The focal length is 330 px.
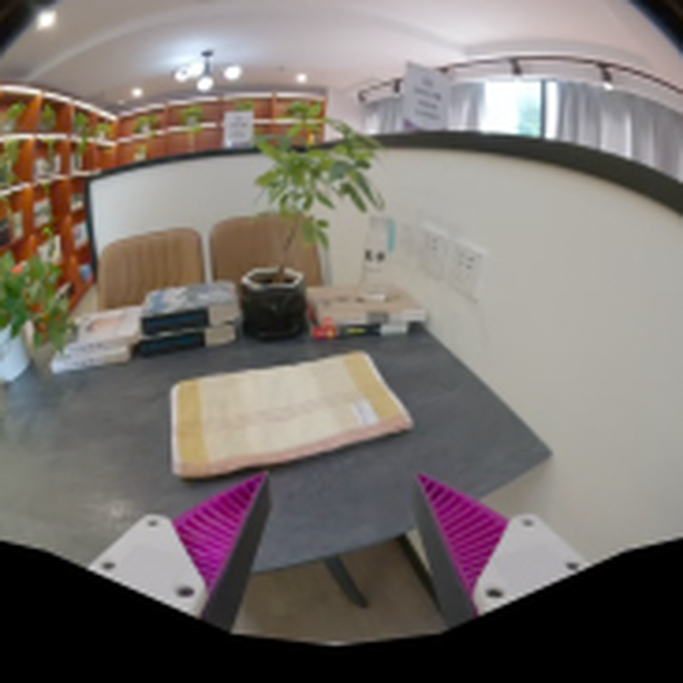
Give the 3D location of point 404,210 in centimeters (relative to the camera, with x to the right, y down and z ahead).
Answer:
(15.4, -31.7, 74.0)

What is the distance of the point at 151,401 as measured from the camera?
474mm

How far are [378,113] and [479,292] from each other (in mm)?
4332

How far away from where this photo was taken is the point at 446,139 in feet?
1.728

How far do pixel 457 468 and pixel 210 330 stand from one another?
507 millimetres

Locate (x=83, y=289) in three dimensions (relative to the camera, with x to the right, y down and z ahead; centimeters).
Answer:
(-284.5, -60.4, 273.0)

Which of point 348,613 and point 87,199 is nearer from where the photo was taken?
point 348,613

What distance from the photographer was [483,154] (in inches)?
18.27

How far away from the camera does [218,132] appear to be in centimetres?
377.5

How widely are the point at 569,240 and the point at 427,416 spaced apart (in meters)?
0.344

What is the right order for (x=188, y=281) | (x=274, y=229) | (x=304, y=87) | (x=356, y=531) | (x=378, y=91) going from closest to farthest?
(x=356, y=531) → (x=188, y=281) → (x=274, y=229) → (x=378, y=91) → (x=304, y=87)

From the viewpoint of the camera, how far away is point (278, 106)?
12.492 ft

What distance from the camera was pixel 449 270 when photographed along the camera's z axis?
2.042 ft

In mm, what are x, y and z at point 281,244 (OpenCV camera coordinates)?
(-222, -364, 1172)

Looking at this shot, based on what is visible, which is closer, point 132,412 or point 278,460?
point 278,460

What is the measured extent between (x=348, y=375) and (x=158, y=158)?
1485 millimetres

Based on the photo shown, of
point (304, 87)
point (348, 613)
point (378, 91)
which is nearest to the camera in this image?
point (348, 613)

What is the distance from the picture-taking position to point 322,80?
10.932 feet

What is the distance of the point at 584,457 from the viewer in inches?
13.93

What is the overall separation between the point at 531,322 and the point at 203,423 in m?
0.517

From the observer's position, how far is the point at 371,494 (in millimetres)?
370

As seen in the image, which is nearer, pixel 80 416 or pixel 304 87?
pixel 80 416

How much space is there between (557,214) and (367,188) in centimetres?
31.2
